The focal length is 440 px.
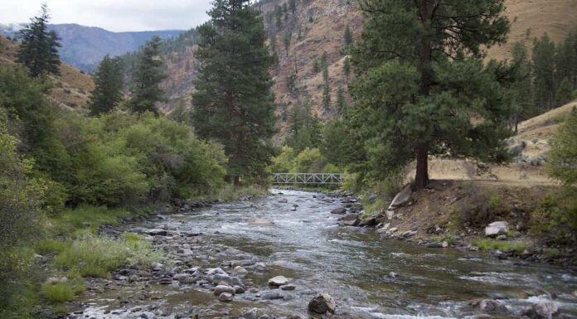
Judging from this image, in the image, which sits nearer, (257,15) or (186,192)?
(186,192)

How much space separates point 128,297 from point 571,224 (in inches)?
487

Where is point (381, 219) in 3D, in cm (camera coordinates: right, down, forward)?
(454, 291, 2128)

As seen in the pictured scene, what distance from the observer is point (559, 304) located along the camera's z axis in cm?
922

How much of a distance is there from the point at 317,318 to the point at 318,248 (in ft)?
23.1

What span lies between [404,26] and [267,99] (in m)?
25.7

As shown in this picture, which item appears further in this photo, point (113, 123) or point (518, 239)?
point (113, 123)

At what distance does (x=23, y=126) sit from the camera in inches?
607

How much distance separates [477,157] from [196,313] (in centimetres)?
1485

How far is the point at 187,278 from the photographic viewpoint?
10.5m

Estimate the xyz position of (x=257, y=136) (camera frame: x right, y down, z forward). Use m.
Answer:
(-3.12, -2.33, 43.84)

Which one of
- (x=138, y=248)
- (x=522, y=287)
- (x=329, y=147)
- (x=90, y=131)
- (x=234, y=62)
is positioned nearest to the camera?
(x=522, y=287)

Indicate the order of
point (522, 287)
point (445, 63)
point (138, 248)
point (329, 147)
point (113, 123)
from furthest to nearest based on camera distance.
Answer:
point (329, 147) → point (113, 123) → point (445, 63) → point (138, 248) → point (522, 287)

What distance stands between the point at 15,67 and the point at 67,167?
4844mm

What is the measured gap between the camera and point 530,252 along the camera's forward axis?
14.0 meters

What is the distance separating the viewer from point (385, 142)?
64.0 feet

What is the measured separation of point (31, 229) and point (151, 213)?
1650cm

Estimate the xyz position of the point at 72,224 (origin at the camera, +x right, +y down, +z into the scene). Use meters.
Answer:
(-7.89, 2.39, 15.95)

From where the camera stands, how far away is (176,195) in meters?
28.8

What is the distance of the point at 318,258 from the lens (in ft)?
44.1

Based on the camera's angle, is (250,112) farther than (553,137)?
Yes

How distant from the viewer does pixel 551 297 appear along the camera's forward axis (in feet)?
31.8

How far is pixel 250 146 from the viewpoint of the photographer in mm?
43688
